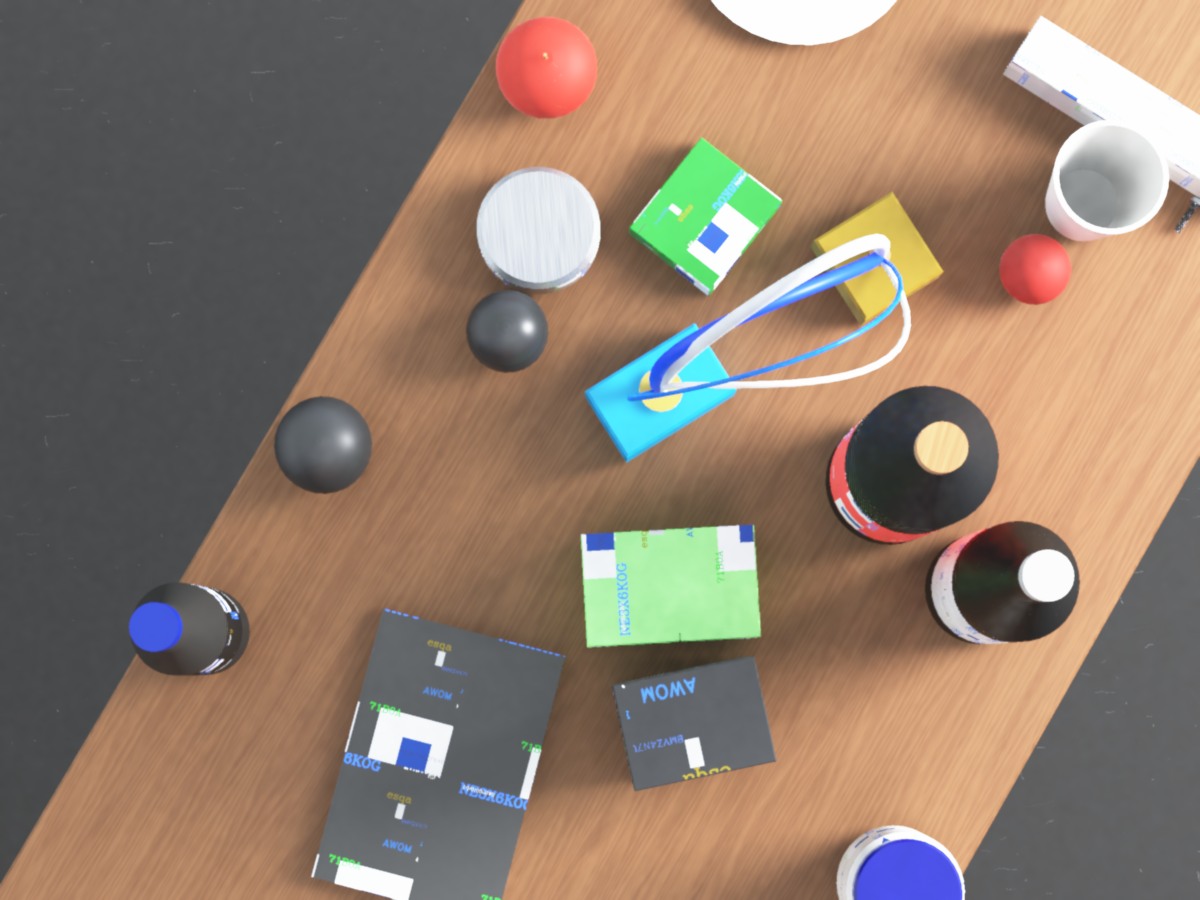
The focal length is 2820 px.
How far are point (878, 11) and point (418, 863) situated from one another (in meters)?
0.671

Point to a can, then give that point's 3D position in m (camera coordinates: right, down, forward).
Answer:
(538, 230), at (-0.042, -0.151, 1.940)

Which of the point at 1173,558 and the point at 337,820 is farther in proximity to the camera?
the point at 1173,558

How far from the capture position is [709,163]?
1.952 metres

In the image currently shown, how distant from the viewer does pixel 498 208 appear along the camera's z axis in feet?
6.368

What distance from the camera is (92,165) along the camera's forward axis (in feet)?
8.944

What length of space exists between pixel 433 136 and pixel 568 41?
81.6 centimetres

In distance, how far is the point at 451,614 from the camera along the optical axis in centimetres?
195.5

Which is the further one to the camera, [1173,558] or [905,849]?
[1173,558]

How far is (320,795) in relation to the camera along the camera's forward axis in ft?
6.382

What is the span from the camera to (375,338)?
1969 millimetres

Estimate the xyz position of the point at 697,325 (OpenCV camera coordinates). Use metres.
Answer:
(0.068, -0.087, 1.970)

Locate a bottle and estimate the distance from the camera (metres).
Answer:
(912,466), 1.679 metres

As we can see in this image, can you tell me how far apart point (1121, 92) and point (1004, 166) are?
97 millimetres

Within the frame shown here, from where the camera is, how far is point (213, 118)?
272.9cm

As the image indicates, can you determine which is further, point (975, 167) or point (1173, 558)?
point (1173, 558)

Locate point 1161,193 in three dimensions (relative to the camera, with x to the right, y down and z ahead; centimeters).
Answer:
(37.1, -17.0, 186.6)

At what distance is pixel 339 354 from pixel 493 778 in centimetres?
31.3

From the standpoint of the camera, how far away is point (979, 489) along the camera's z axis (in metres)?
1.714
